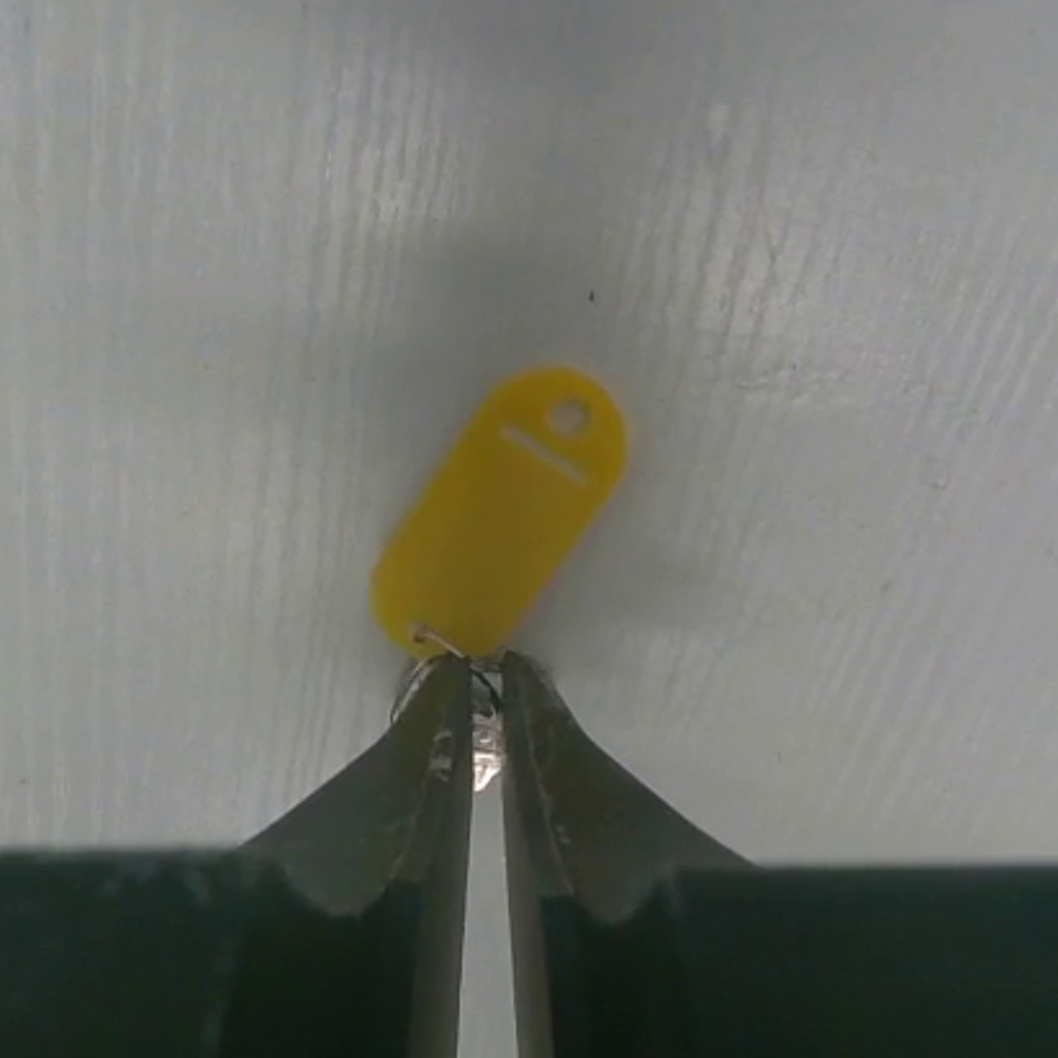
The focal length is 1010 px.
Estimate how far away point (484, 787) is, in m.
0.165
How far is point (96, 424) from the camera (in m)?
0.143
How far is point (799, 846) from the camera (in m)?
0.170
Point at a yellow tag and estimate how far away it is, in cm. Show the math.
Location: (537, 458)
Edge pixels: (407, 651), (594, 380)
Size in the image = sqrt((594 - 407)^2 + (651 - 380)^2) = 329 px
Real size ≈ 5.0 cm
Depth = focal length * real size / size in the image = 1010 * 5.0 / 329 = 15.3 cm
